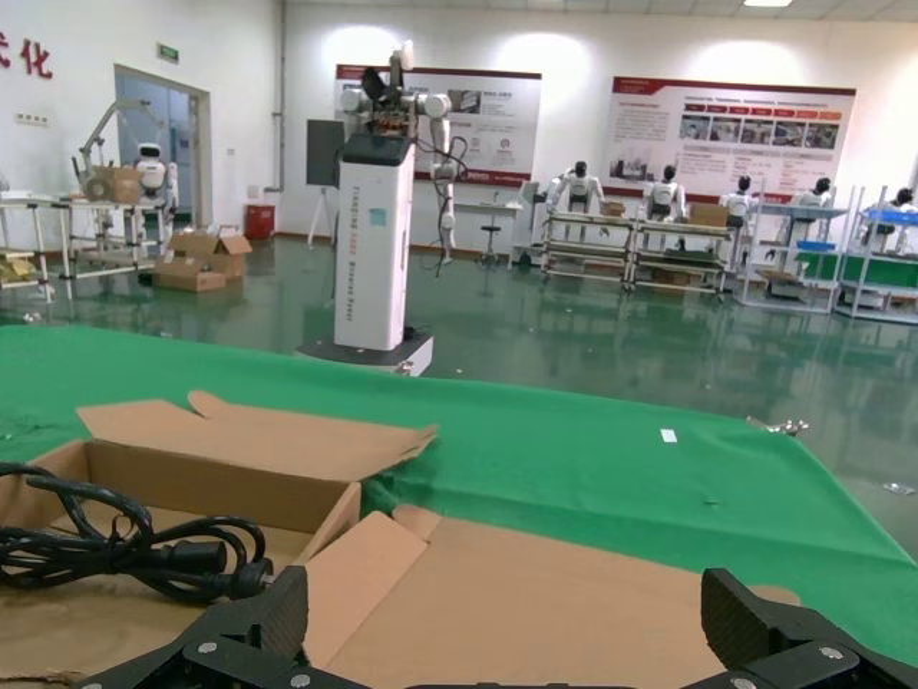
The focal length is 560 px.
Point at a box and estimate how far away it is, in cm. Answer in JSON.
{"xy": [706, 214], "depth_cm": 594.7}
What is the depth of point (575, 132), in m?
6.37
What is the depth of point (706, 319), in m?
5.08
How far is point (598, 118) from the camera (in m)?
6.28
